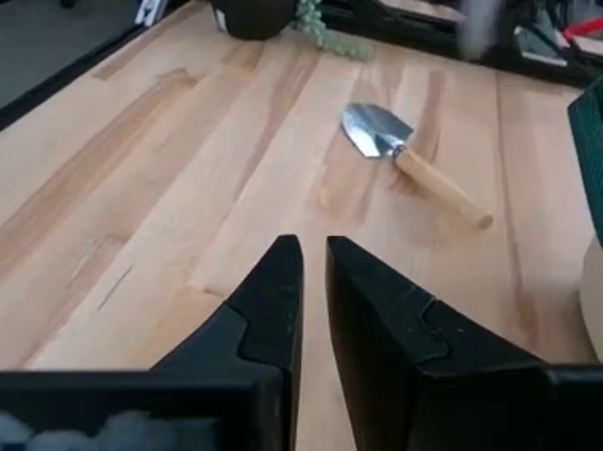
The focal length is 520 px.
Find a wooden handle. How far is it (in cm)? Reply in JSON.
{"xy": [415, 168], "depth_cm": 40.4}
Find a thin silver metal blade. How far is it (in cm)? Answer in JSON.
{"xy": [377, 131], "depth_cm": 44.3}
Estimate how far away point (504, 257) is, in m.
0.339
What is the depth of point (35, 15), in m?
2.567
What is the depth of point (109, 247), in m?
0.306
